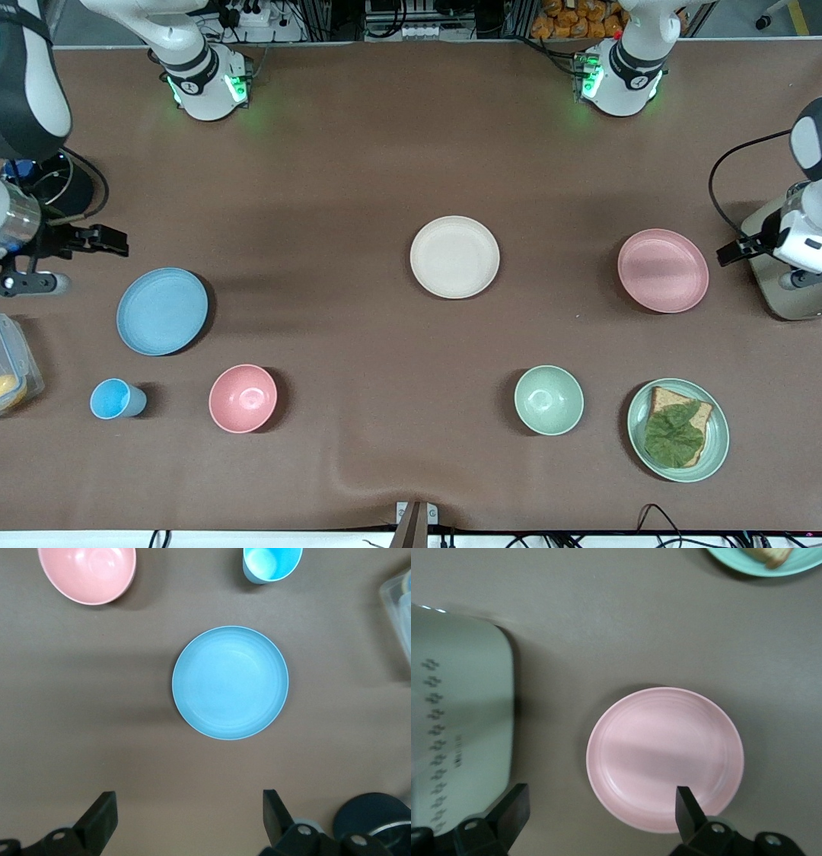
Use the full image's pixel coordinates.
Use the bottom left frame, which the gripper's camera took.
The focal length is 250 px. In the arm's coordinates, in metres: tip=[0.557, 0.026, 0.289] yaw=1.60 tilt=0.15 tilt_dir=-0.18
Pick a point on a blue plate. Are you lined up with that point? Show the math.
Blue plate: at (230, 682)
Going straight down, the gripper lands at: (204, 692)
Error right in the picture ≈ 0.047 m
Error up in the picture ≈ 0.018 m
Picture right, in the arm's axes = (cos(yaw), sin(yaw)) = (cos(1.60), sin(1.60)) = (-0.029, 1.000)
Picture up, in the arm's axes = (-sin(yaw), cos(yaw)) = (-1.000, -0.029)
Move = error right × picture right + error up × picture up = 0.047 × (-0.029, 1.000) + 0.018 × (-1.000, -0.029) = (-0.019, 0.046) m
Goal = tip + move = (0.557, 0.026) + (-0.019, 0.046) = (0.538, 0.072) m
Distance to move = √((-0.019)² + 0.046²) = 0.050 m
Lined up (within 0.02 m)? 0.050 ≥ 0.02, so no
